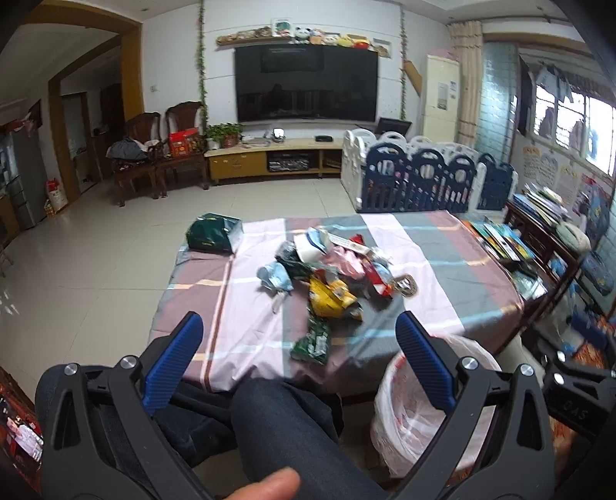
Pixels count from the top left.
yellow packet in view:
Yes.
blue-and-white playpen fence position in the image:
(424, 177)
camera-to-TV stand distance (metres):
2.39
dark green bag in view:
Yes.
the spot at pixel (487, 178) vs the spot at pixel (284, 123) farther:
spot at pixel (284, 123)
